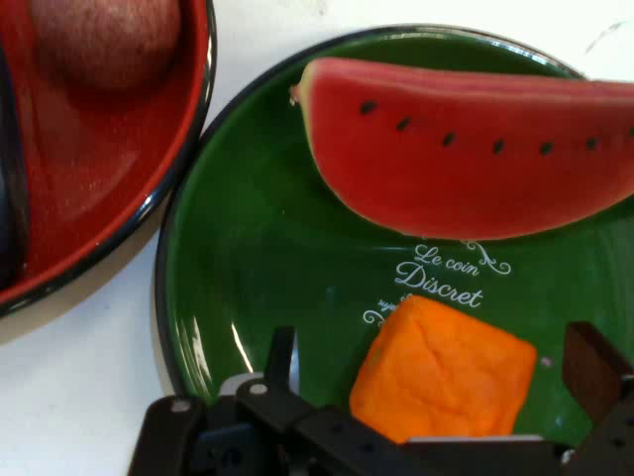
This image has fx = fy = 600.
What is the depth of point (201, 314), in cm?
23.5
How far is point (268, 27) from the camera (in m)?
0.298
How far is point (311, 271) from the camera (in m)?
0.258
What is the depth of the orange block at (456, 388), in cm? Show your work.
Physical size ~ 5.6 cm
Edges: (369, 351), (517, 415)
Size in pixels = sqrt((517 - 369)**2 + (415 - 351)**2) = 161 px
Distance = focal length * physical size / size in pixels = 600 * 5.6 / 161 = 20.9 cm
